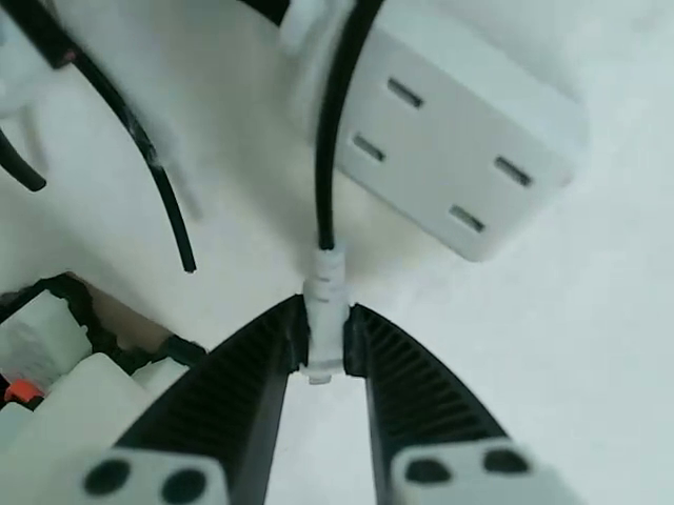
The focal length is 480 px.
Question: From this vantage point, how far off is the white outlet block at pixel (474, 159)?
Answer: About 83 millimetres.

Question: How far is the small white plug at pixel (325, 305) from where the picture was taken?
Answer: About 125 millimetres.

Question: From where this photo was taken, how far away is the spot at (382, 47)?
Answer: About 78 millimetres.

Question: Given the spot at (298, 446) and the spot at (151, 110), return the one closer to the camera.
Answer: The spot at (151, 110).

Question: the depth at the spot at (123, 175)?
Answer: About 138 millimetres.

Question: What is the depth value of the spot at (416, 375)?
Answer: About 100 millimetres.

